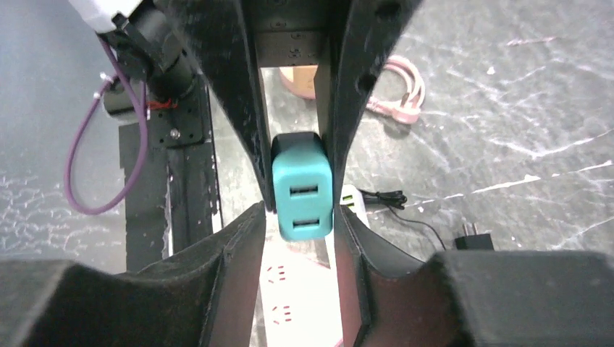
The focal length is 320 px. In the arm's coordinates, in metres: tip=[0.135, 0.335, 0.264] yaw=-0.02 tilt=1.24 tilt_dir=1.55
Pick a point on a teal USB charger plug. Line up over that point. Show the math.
Teal USB charger plug: pixel (301, 165)
Going straight down, the gripper lands at: (300, 211)
Gap right in the picture ≈ 0.002 m
Gap up in the picture ≈ 0.015 m
Picture right, in the arm's axes = (cos(yaw), sin(yaw)) = (cos(-0.02), sin(-0.02)) = (1.000, -0.020)
Picture up, in the arm's axes = (-sin(yaw), cos(yaw)) = (0.020, 1.000)
Move = gap right × picture right + gap up × picture up = 0.002 × (1.000, -0.020) + 0.015 × (0.020, 1.000) = (0.002, 0.015) m
New position = tip + move = (0.135, 0.335) + (0.002, 0.015) = (0.137, 0.350) m
Length of the move = √(0.002² + 0.015²) = 0.015 m
Already lined up (within 0.02 m)? 0.015 < 0.02, so yes
